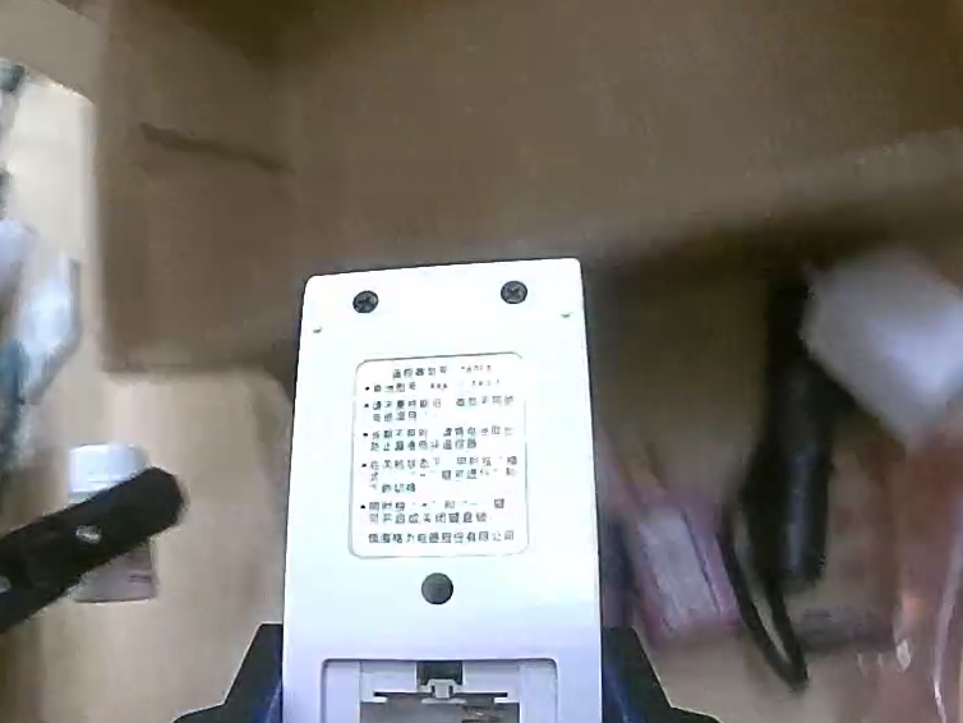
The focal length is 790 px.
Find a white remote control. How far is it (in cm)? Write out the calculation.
Pixel: (442, 611)
Edges: (279, 660), (602, 662)
Size in the image = sqrt((602 - 279)**2 + (662 - 660)**2) = 323 px
Physical size ~ 4.4 cm
Depth = focal length * physical size / size in the image = 790 * 4.4 / 323 = 10.8 cm
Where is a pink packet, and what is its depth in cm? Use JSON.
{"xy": [674, 560], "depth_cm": 21.3}
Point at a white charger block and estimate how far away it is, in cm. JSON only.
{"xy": [902, 342], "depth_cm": 16.8}
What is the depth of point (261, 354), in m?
0.253
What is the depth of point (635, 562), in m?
0.220
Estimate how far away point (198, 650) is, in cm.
34.0
